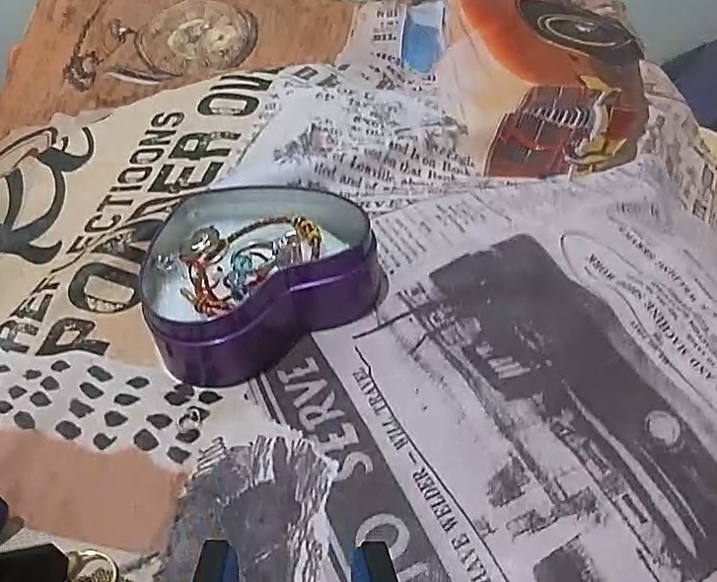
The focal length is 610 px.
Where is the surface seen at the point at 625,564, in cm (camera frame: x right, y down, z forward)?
(7.8, 7.2, 14.7)

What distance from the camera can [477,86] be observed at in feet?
1.791

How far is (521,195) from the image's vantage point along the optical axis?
1.052 feet

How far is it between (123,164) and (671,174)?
1.199 ft

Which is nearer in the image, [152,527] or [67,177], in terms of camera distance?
[152,527]

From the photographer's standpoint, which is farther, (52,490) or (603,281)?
(603,281)

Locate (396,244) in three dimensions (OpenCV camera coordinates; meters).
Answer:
(0.018, -0.022, 0.289)

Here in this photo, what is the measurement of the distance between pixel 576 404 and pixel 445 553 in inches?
2.89

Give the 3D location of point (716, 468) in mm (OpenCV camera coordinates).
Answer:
(120, 51, 171)

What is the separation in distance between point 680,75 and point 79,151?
4.397 feet

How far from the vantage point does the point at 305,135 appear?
1.184 ft

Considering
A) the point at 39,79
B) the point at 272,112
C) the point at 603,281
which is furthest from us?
the point at 39,79

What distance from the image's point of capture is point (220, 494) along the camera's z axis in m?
0.188

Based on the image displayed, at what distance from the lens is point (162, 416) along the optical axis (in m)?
0.221

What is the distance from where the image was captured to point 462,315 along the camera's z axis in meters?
0.244

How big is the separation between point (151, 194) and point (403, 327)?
0.603 feet

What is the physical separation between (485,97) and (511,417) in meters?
0.397

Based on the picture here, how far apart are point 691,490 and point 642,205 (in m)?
0.193

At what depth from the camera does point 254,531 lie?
0.175 m

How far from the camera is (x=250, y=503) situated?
183mm

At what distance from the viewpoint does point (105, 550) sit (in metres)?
0.173

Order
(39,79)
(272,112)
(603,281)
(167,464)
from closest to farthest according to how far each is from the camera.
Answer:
(167,464) < (603,281) < (272,112) < (39,79)

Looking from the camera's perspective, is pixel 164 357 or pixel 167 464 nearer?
pixel 167 464
